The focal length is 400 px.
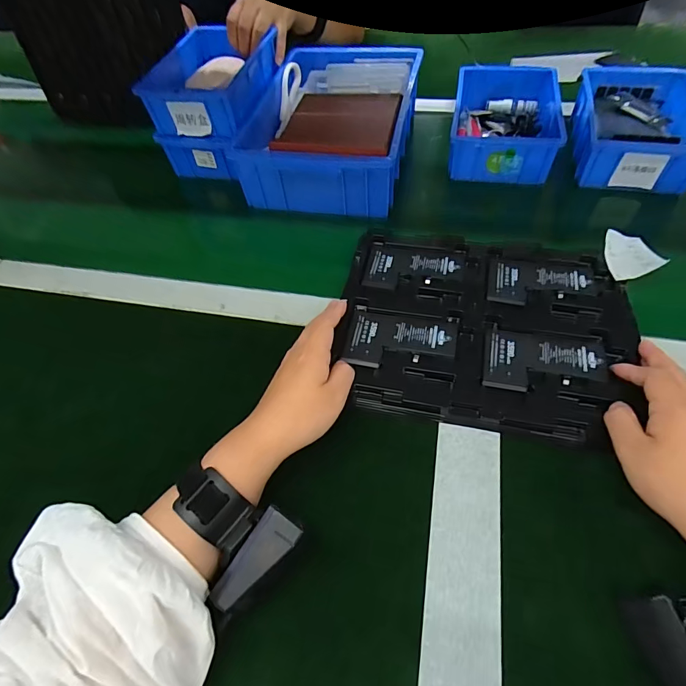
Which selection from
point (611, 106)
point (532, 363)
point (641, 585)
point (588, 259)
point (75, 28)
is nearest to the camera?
point (641, 585)

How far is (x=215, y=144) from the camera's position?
555 mm

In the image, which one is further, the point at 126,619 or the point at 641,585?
the point at 641,585

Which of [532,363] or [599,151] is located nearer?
[532,363]

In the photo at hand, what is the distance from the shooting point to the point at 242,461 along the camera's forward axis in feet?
0.955

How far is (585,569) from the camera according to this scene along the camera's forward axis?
0.913 ft

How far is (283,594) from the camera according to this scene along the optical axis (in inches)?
11.30

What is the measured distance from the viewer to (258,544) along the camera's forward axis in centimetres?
26.9

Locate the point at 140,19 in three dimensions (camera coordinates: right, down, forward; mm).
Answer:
(-324, -516, 644)

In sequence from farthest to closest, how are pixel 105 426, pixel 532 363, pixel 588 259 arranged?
pixel 105 426
pixel 588 259
pixel 532 363

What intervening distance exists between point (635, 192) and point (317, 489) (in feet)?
1.746

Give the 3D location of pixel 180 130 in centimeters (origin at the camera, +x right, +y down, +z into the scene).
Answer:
(-22.3, -29.2, 55.3)

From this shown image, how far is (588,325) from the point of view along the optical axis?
37.7 cm

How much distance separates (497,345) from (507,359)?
0.055 feet

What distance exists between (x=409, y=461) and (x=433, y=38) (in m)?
0.907

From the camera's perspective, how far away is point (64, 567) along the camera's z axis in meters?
0.237

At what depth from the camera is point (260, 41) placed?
57.8 centimetres

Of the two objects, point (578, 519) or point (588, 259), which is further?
point (588, 259)

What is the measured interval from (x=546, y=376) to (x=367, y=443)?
165mm

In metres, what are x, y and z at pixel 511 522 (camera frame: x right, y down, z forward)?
(0.127, 0.134, 0.303)

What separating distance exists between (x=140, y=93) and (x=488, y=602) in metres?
0.668

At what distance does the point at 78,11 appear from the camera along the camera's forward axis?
2.187 feet

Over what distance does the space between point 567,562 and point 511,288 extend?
245 mm
